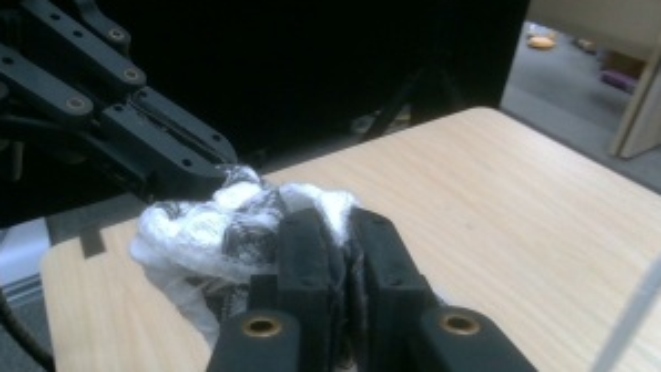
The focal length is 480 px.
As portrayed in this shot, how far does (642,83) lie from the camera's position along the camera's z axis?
1620mm

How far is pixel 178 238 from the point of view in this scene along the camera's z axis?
0.356 ft

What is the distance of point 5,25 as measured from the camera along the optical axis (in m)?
0.15

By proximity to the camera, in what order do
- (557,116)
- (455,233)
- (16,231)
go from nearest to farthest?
(455,233) → (16,231) → (557,116)

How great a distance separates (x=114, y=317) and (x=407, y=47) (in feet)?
4.38

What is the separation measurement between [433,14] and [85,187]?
3.601ft

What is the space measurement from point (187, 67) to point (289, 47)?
28.4 centimetres

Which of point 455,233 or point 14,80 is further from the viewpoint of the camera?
point 455,233

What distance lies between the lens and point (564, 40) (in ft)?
8.63

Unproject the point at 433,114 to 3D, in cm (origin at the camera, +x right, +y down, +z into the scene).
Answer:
(34.6, -24.4, 170.4)

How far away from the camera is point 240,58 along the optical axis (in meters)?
1.23

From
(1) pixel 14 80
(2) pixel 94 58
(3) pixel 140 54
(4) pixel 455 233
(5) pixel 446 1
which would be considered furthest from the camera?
(5) pixel 446 1

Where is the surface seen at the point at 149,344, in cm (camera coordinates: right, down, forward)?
(-14.5, 12.7, 36.7)

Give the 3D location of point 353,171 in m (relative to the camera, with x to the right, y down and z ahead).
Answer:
(0.025, -0.016, 0.565)

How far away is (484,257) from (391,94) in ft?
3.95

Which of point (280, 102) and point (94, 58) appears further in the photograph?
point (280, 102)

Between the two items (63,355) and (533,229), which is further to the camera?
(533,229)

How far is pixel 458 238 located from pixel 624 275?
5.60 inches

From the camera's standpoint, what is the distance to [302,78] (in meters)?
1.37

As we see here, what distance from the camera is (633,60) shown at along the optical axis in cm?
217.3

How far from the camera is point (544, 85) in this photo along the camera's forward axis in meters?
2.22

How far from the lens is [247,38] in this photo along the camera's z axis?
3.990ft

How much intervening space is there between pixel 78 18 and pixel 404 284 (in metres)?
0.15
